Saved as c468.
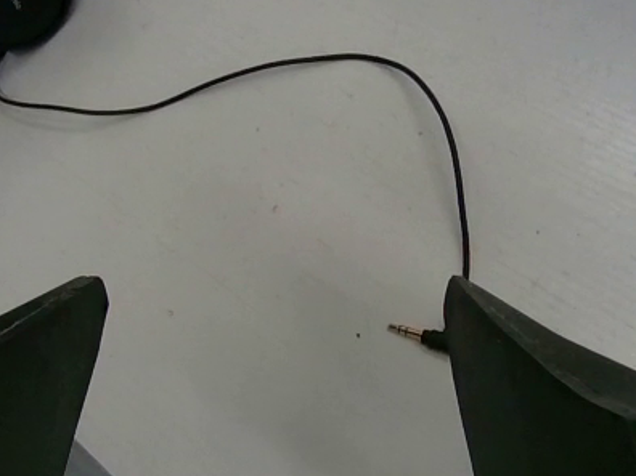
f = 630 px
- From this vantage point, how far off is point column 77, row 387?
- 13.3 centimeters
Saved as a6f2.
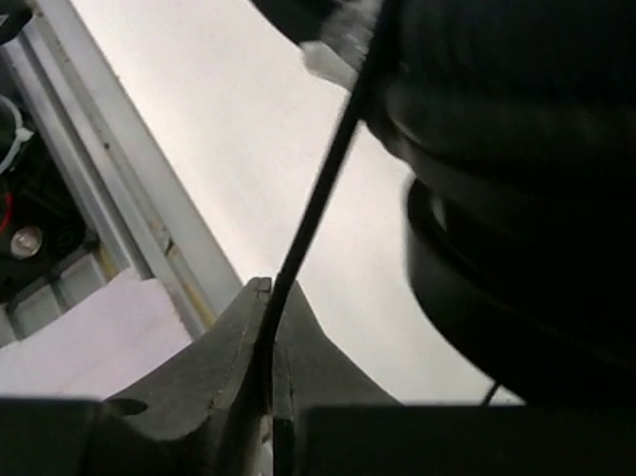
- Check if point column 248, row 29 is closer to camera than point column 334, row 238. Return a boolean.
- false
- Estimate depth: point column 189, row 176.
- 34.8 centimeters
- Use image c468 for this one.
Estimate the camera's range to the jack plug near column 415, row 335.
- 25.1 centimeters
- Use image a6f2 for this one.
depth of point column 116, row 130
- 38.3 centimeters
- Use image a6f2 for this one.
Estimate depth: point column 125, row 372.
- 31.6 centimeters
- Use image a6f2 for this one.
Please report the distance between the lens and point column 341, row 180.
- 32.4 centimeters
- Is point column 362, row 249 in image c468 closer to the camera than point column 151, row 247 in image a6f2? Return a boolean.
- true
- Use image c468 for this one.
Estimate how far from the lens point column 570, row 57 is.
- 26.8 centimeters
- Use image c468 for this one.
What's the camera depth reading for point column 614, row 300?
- 23.7 centimeters
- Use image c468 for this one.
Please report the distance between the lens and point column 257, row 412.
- 25.9 centimeters
